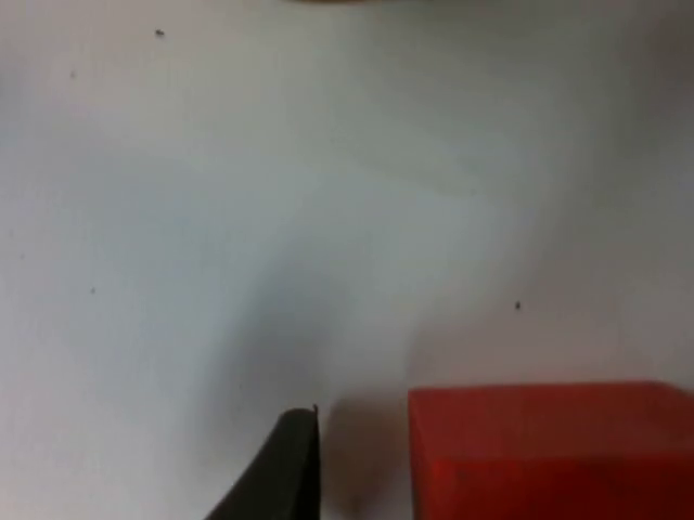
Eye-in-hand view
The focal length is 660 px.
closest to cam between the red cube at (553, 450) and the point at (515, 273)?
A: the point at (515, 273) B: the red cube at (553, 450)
B
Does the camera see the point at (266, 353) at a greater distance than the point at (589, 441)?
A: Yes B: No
A
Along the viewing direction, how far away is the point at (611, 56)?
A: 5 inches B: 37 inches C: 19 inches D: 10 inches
A
